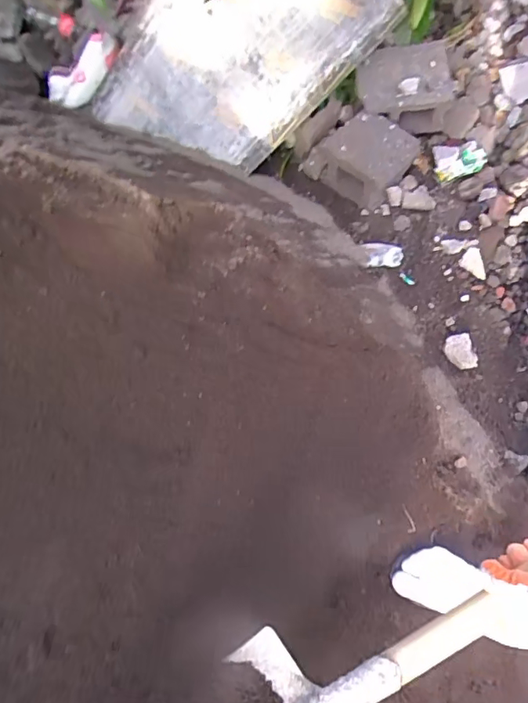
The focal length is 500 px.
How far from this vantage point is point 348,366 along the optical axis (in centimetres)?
106.8

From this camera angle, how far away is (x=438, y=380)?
111.1cm

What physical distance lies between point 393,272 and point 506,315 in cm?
28.6

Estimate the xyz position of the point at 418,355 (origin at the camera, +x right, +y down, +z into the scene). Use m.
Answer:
(0.347, 0.010, 1.122)

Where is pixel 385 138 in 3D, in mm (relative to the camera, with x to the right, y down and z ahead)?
(311, -548, 1285)

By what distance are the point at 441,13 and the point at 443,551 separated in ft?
5.024

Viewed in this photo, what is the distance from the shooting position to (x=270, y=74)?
1.198 m

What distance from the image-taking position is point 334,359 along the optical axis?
106.6 cm

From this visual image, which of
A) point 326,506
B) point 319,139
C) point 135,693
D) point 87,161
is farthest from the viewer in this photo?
point 319,139

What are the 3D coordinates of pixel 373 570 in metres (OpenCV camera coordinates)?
(0.208, 0.417, 0.954)

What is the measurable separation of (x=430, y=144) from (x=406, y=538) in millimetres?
1065

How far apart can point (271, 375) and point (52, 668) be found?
0.606 metres

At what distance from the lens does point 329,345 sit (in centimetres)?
106.6

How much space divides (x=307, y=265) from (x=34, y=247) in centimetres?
53.0

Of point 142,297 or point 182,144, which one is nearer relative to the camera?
point 142,297

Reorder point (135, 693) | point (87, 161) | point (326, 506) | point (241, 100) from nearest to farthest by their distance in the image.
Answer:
point (135, 693) → point (87, 161) → point (326, 506) → point (241, 100)

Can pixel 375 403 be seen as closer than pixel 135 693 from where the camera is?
No

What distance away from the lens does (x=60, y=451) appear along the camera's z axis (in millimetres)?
831

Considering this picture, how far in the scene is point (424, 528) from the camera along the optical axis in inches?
38.94

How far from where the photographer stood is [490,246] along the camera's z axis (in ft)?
4.136

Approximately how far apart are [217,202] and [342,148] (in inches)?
17.09

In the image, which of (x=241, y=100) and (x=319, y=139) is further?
(x=319, y=139)

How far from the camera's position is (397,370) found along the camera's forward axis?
107.2 cm
